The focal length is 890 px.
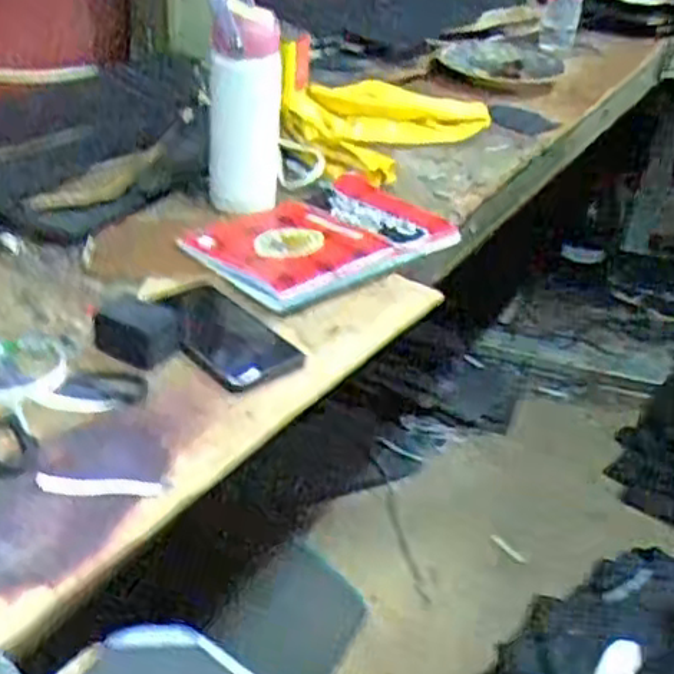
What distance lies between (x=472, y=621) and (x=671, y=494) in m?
0.502

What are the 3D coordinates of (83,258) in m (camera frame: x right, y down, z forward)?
(-0.251, -0.077, 0.878)

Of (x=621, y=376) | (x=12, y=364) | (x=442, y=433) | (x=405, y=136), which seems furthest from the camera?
(x=621, y=376)

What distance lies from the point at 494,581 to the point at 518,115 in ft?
2.752

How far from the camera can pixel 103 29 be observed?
46.33 inches

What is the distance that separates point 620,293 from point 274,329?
1633 mm

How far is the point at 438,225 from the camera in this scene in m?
0.952

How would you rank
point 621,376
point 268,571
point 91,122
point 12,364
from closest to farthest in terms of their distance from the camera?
point 12,364 → point 91,122 → point 268,571 → point 621,376

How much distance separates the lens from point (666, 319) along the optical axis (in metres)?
2.247

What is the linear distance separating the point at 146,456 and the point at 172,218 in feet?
1.264

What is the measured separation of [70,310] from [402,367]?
3.766 feet

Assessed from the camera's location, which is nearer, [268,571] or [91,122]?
[91,122]

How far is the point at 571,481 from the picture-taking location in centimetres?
179.7

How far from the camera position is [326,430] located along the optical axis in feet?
5.610

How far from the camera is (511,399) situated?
1968mm

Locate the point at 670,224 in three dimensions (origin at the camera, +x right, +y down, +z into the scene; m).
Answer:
(0.831, -0.280, 2.239)

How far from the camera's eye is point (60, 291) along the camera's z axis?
0.826m

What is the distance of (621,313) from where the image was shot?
7.297ft

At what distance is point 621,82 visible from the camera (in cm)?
152.5

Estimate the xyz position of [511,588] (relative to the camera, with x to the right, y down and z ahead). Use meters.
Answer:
(0.317, 0.458, 1.608)

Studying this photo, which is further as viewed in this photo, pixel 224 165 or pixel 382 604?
pixel 382 604

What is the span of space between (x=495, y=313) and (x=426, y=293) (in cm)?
129.4

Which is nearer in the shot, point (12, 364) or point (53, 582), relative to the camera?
point (53, 582)
